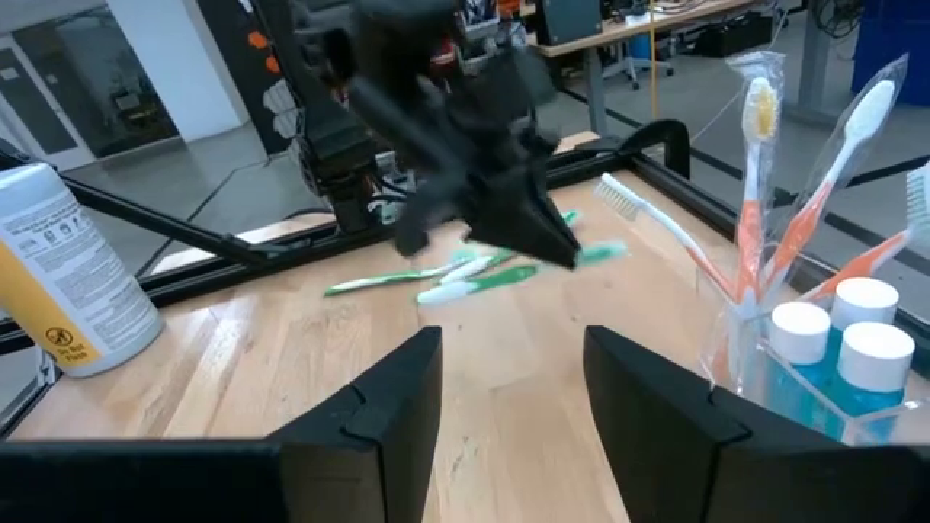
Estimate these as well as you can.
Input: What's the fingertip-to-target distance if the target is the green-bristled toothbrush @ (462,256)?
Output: 0.422 meters
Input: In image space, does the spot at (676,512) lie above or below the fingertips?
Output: below
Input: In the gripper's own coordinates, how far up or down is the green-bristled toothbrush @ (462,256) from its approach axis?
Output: down 0.124 meters
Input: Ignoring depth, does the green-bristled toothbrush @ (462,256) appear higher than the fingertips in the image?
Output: yes
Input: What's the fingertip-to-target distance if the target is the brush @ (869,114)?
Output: 0.276 meters
